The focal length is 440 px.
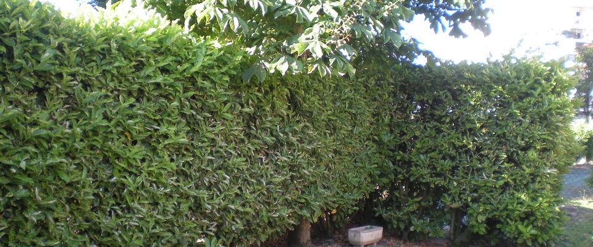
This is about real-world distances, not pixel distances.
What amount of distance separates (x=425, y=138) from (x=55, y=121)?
4401 mm

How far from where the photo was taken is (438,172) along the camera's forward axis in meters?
5.66

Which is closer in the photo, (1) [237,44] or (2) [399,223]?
(1) [237,44]

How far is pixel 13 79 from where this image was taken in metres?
2.36

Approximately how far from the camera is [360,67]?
5430 mm

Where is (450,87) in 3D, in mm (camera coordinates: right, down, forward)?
(1971, -462, 5672)

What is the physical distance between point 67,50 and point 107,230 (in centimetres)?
116

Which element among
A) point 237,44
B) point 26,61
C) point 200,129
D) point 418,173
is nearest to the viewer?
point 26,61

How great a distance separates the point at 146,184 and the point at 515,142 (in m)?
4.32

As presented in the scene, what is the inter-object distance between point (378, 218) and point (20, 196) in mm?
4751

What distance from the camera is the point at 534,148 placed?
5336mm

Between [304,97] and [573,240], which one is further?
[573,240]

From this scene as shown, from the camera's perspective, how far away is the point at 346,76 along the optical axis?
5.23 metres

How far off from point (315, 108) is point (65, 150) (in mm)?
2566

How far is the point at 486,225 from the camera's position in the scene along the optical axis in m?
5.47

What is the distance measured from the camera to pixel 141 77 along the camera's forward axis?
9.82 ft

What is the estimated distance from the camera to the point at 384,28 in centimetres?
393

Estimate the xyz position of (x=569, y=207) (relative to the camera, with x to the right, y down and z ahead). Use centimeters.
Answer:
(507, 155, 823)

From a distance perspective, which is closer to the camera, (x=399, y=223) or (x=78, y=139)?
(x=78, y=139)

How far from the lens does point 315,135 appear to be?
4652mm

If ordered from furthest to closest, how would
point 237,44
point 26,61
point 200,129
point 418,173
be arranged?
point 418,173 → point 237,44 → point 200,129 → point 26,61

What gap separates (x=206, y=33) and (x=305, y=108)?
126 centimetres

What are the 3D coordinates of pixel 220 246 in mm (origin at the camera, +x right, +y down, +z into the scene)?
(-657, 1065, 3852)
